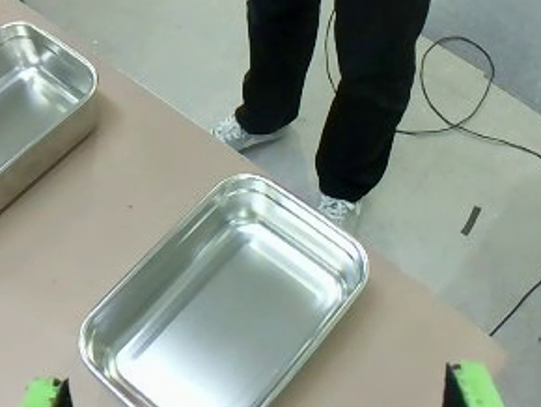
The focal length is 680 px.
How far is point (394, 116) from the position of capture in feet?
4.21

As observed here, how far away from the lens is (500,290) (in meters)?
1.49

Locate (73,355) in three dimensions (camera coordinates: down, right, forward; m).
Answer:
(0.111, -0.141, 0.464)

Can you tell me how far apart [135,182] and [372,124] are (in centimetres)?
82.1

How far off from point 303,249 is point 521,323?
1122 millimetres

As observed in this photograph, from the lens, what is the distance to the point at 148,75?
1783 mm

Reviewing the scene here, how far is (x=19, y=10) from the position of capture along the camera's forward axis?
0.64 m

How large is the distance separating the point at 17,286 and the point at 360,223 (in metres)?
1.14

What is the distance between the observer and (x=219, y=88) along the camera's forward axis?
1.77m

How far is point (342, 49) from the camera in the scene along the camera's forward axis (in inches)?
45.59

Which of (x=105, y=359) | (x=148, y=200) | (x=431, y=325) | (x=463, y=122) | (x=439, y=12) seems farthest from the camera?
(x=439, y=12)

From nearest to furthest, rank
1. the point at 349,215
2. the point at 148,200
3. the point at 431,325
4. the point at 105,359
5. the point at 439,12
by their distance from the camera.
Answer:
1. the point at 105,359
2. the point at 431,325
3. the point at 148,200
4. the point at 349,215
5. the point at 439,12

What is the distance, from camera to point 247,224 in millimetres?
508

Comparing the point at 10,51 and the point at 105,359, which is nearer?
the point at 105,359

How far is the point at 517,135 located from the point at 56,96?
4.652 feet

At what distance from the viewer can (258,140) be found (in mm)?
1644

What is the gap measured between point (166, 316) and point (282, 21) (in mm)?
928

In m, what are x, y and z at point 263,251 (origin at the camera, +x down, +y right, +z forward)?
(0.036, -0.005, 0.512)

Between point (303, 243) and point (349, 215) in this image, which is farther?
point (349, 215)

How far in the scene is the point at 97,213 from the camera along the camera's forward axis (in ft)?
1.72

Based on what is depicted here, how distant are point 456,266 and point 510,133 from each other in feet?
1.42

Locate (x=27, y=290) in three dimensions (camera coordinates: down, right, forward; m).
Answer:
(0.067, -0.185, 0.488)

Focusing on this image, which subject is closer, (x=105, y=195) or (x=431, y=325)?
(x=431, y=325)
